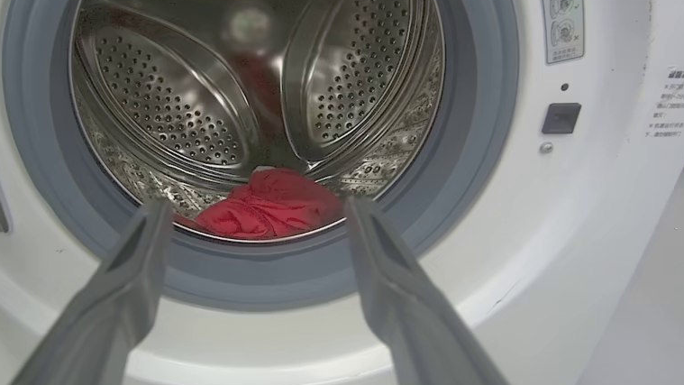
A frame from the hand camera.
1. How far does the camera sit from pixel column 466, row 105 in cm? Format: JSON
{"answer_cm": 33.5}
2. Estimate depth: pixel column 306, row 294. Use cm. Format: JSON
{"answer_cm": 38.3}
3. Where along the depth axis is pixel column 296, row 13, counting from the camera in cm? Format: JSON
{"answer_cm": 64.4}
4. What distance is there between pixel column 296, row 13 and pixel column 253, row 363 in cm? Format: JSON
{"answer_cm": 48.4}
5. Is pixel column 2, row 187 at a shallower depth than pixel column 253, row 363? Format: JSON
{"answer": true}
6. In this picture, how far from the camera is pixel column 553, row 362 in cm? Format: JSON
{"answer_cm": 45.8}
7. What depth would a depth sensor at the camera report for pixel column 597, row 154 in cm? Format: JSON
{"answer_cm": 35.2}
